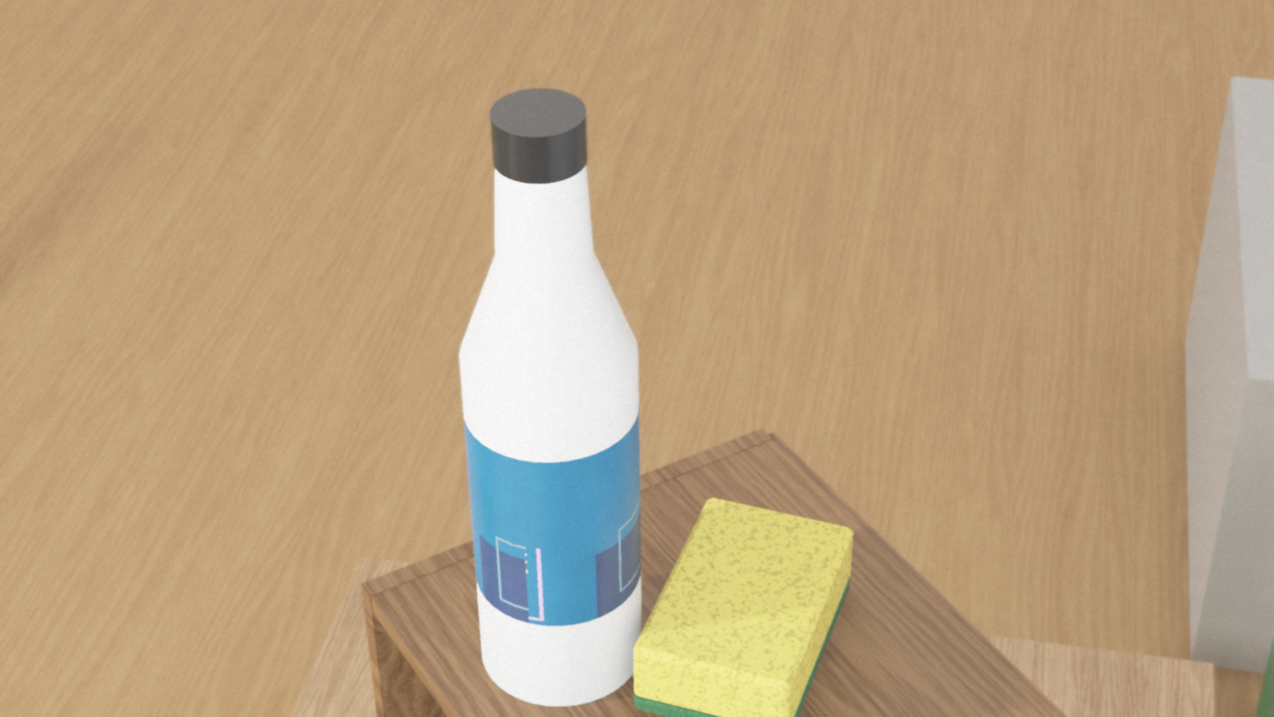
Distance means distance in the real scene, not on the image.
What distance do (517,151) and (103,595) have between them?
2333mm

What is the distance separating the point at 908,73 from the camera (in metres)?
3.962

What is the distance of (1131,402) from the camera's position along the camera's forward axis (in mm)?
3166

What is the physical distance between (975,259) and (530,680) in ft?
9.098

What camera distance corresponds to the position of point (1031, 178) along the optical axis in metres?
3.665

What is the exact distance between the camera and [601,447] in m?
0.714

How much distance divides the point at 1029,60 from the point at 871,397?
42.81 inches

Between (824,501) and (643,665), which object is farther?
(824,501)

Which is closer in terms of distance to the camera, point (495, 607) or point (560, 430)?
point (560, 430)

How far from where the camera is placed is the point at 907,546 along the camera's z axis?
2.918 meters

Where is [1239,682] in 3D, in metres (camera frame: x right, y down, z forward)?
(0.761, 0.410, 2.706)

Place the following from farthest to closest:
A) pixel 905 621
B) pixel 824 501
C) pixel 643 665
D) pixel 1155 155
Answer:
1. pixel 1155 155
2. pixel 824 501
3. pixel 905 621
4. pixel 643 665

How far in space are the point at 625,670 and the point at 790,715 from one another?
2.61 inches

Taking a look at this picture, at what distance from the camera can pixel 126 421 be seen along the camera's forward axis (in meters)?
3.156

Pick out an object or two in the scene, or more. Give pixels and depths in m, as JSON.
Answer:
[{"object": "sponge", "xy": [743, 615], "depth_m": 0.772}]

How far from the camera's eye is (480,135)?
380.1 cm

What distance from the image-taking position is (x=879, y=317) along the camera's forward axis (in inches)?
131.74

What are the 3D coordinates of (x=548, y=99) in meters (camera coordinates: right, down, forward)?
(-0.028, -0.081, 0.671)
